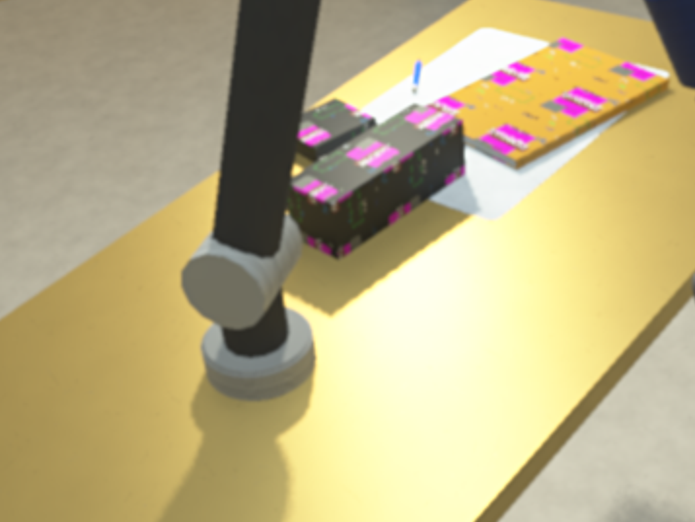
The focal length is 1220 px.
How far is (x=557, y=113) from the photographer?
1412mm

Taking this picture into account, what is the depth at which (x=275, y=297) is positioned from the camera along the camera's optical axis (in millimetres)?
1059

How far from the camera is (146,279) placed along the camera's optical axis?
125.3cm

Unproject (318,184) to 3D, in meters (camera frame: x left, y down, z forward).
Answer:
(0.030, -0.078, 1.236)

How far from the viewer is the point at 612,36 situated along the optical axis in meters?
1.586

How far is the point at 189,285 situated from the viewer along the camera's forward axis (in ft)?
3.393

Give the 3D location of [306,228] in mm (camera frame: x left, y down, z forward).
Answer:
(43, -33, 1258)

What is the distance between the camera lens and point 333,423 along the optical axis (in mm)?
1054

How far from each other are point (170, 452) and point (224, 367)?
0.088 m

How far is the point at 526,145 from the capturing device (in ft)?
4.474

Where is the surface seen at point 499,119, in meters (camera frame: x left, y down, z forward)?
(-0.175, -0.164, 1.415)

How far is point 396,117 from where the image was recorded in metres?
1.329

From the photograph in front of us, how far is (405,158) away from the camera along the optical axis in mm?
1264
